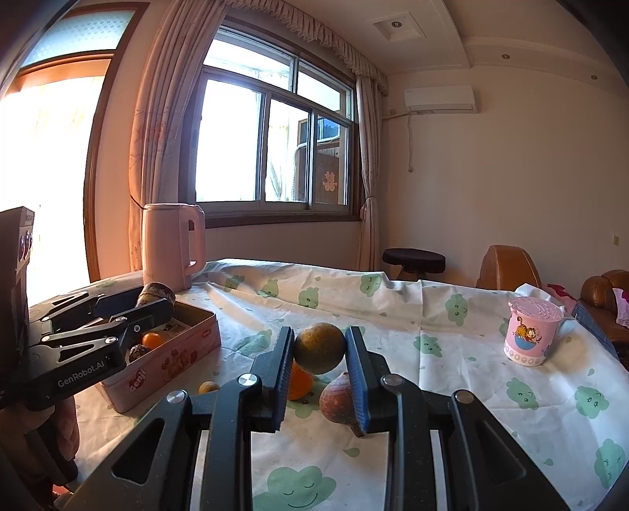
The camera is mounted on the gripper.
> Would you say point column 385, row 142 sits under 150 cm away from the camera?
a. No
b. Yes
a
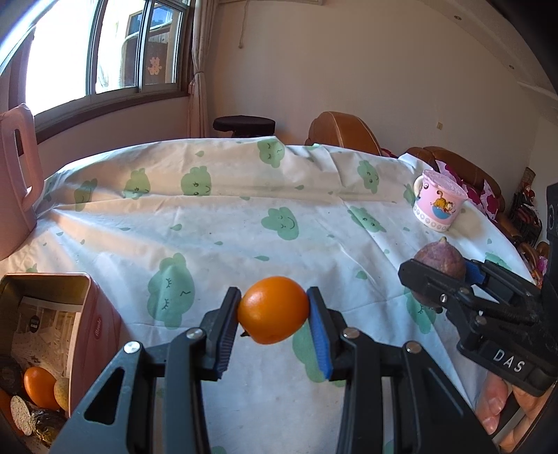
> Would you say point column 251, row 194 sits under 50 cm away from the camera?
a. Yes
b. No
a
